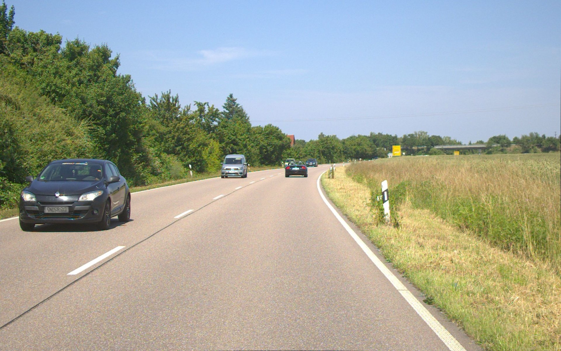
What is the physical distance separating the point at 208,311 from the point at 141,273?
10.4 ft

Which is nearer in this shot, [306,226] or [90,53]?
[306,226]

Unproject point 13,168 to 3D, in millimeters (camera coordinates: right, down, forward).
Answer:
(-9327, -141, 35229)

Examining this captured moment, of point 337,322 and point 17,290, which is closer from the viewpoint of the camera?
point 337,322

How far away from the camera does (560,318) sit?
9223mm

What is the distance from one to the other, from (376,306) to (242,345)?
256cm

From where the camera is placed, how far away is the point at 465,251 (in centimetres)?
1538

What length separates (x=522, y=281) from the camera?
38.4 feet

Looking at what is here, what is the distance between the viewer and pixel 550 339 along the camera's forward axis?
7788mm

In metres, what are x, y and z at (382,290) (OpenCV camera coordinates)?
(1.18, 1.34, 11.33)

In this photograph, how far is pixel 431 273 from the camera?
12.2m

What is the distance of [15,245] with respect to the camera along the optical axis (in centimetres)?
1686

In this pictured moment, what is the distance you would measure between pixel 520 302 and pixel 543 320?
934 mm

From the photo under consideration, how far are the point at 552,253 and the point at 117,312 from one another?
7.39 m

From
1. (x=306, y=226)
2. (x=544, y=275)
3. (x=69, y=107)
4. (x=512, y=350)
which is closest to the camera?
(x=512, y=350)

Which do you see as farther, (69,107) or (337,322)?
(69,107)

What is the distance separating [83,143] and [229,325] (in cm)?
4029

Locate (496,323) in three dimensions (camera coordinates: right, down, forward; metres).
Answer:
(1.86, 1.28, 8.55)

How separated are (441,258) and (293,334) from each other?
5586 millimetres

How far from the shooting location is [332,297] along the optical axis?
10868 mm

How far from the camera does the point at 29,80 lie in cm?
5062

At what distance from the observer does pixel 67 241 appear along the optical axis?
17550 millimetres

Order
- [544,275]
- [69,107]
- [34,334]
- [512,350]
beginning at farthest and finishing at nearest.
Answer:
[69,107], [544,275], [34,334], [512,350]
